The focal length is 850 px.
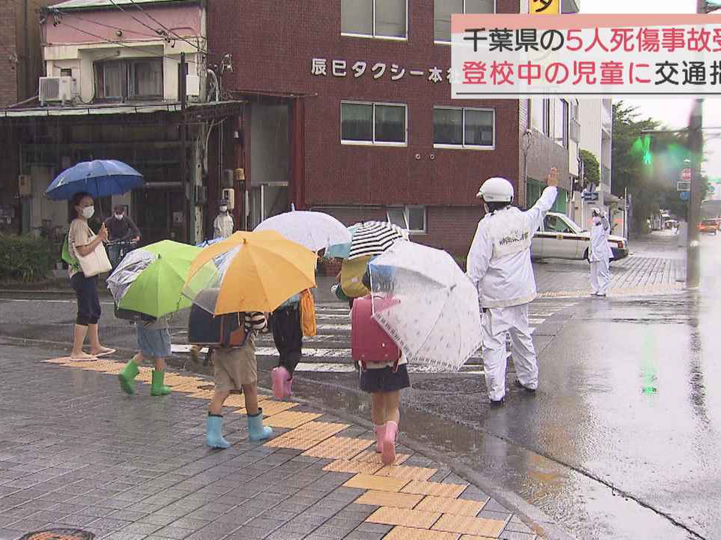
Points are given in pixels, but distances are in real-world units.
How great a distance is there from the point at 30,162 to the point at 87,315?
15.2 metres

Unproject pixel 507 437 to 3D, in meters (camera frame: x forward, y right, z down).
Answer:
(6.49, 1.11, 1.27)

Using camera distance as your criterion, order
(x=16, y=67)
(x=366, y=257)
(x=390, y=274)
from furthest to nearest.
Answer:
1. (x=16, y=67)
2. (x=366, y=257)
3. (x=390, y=274)

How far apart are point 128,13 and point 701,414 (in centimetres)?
2046

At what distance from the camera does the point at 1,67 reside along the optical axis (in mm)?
22178

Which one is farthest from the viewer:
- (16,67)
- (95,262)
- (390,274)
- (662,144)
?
(16,67)

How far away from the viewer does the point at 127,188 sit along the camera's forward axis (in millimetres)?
10945

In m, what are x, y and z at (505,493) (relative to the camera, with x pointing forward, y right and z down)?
(5.07, 0.86, 1.33)

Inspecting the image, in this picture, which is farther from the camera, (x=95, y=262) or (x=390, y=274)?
(x=95, y=262)

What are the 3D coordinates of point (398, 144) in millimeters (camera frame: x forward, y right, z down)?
(24231, 1075, -3575)

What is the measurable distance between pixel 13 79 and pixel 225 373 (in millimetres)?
19421

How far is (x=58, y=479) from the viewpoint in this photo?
5088 mm

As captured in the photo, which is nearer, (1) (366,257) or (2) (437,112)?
(1) (366,257)

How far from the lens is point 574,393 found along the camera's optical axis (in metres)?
7.93

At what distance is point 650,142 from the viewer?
3149 mm

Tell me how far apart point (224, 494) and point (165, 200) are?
19.6 meters

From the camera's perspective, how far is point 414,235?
80.9ft

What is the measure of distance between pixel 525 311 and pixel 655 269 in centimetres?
663

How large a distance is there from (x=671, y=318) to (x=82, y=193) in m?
8.29

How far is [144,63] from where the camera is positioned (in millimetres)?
23409

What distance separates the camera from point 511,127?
25364 millimetres

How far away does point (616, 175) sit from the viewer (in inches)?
202

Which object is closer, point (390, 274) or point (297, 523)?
point (297, 523)
